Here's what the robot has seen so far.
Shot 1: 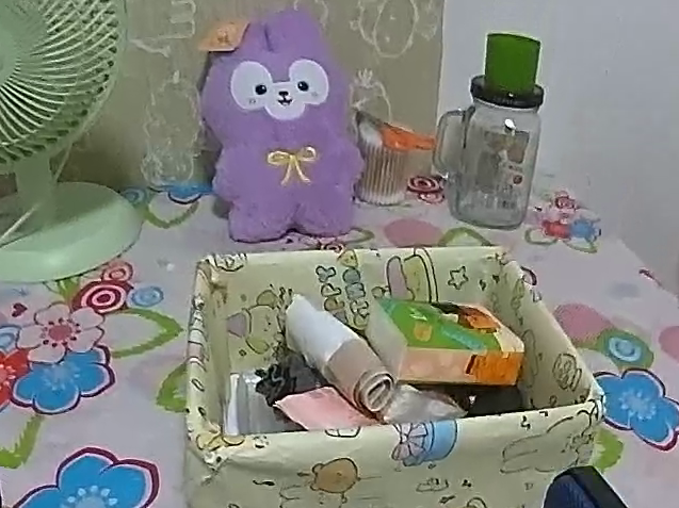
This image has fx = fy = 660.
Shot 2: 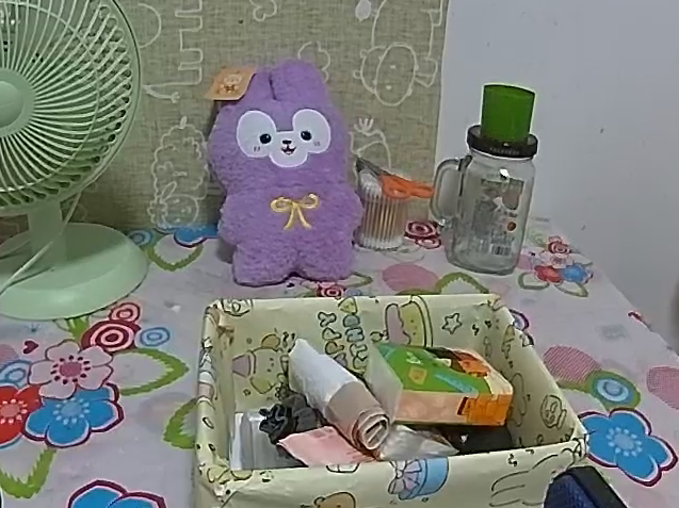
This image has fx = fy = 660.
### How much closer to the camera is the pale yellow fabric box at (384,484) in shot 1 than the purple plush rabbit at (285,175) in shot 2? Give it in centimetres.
33.0 cm.

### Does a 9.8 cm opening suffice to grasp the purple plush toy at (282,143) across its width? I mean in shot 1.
No.

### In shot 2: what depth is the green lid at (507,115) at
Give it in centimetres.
About 58.7 cm.

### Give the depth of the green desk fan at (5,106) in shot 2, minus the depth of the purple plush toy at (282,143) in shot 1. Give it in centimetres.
-14.7 cm.

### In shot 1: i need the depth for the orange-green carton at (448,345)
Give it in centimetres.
About 31.6 cm.

